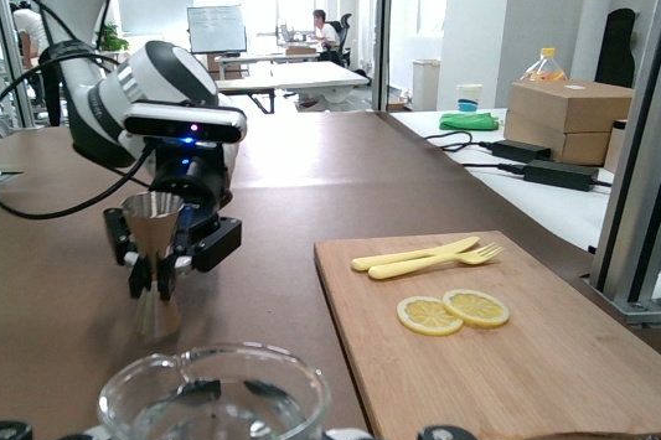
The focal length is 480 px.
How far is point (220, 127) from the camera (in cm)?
39.2
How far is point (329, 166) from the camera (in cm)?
98.6
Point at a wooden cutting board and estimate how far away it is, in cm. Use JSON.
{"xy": [561, 369], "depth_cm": 36.5}
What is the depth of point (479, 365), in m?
0.374
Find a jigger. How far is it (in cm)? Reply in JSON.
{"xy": [150, 213], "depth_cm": 36.9}
